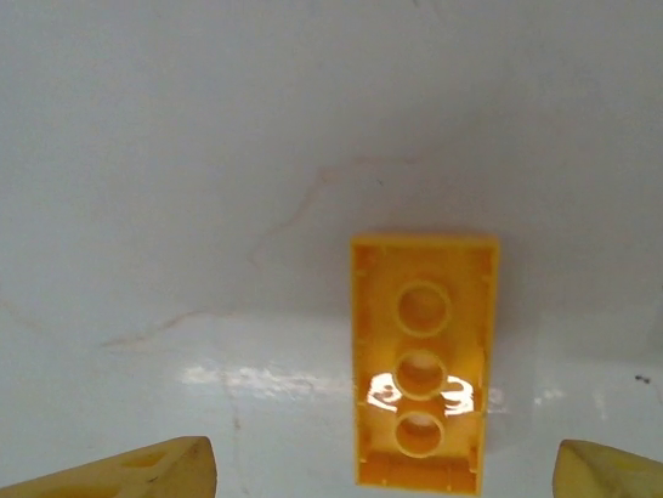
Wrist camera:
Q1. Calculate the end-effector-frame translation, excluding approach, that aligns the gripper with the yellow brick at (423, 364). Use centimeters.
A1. 0.9 right / 0.7 up

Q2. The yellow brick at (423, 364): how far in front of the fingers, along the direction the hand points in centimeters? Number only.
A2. 2.3

